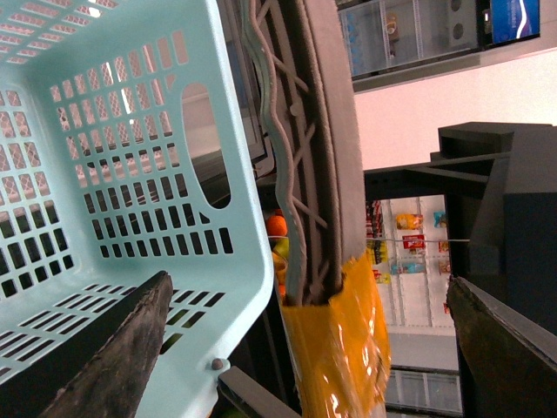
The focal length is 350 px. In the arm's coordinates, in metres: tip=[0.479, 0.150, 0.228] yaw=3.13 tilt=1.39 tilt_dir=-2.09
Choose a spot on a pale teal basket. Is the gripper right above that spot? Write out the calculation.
Pale teal basket: pixel (104, 158)
Spot straight below the gripper: (308, 285)
Gap right in the image ≈ 0.092 m (as if seen from straight overhead; perspective puts the point's pixel left of the landing spot)
Gap up in the image ≈ 0.170 m
Image right, in the arm's axes = (cos(yaw), sin(yaw)) = (cos(3.13), sin(3.13)) = (-1.000, 0.012)
Image up, in the arm's axes = (-sin(yaw), cos(yaw)) = (-0.012, -1.000)
Move = gap right × image right + gap up × image up = 0.092 × (-1.000, 0.012) + 0.170 × (-0.012, -1.000) = (-0.094, -0.169) m
Target = tip + move = (0.479, 0.150) + (-0.094, -0.169) = (0.385, -0.019) m
Distance to move = √((-0.094)² + (-0.169)²) = 0.193 m
Lined up (within 0.02 m)? 0.193 ≥ 0.02, so no
